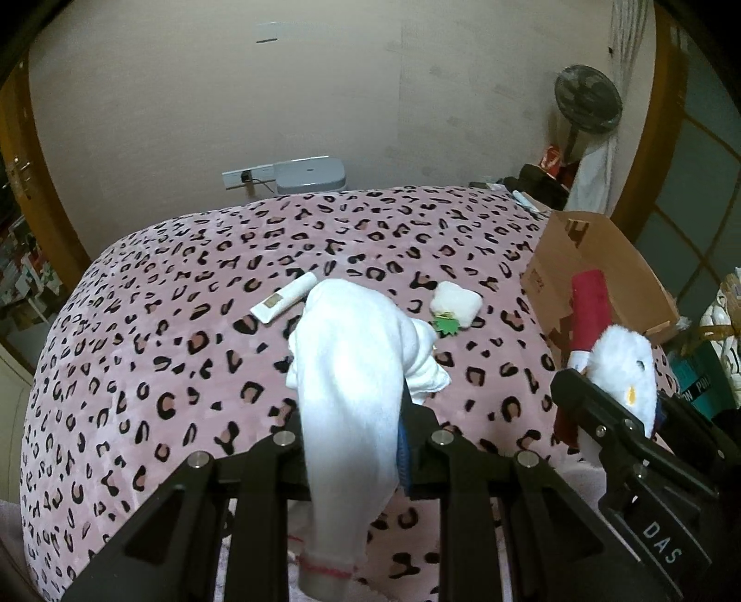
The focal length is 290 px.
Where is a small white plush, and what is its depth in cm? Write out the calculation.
Location: (454, 299)
Endpoints: (434, 294), (477, 313)
Apparent size = sqrt((477 - 434)**2 + (313 - 294)**2) = 47 px
Actual size ~ 6.8 cm
Distance from the camera = focal length * actual size / apparent size = 290 * 6.8 / 47 = 42.0 cm
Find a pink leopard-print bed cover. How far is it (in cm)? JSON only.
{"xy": [158, 366], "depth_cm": 33.1}
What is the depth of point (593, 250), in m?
0.381
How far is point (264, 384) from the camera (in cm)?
33.0
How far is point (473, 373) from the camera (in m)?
0.346
